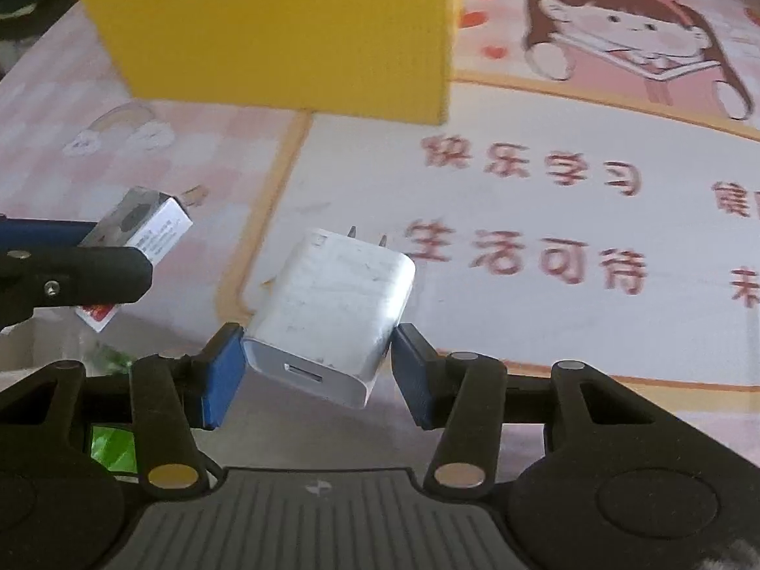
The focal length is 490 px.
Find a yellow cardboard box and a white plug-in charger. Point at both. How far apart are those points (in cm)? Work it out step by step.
Yellow cardboard box: at (280, 39), depth ≈ 27.4 cm
White plug-in charger: at (329, 307), depth ≈ 14.1 cm
Offset across the image ≈ 13.3 cm
Depth offset = 27.4 - 14.1 = 13.3 cm
Distance = √(offset across the image² + depth offset²) = √(13.3² + 13.3²) = 18.8 cm
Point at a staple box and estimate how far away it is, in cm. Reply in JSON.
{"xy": [153, 225], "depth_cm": 17.0}
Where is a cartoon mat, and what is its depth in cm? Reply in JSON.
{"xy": [626, 176], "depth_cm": 25.3}
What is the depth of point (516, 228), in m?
0.248
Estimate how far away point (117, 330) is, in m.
0.256
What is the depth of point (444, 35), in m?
0.239
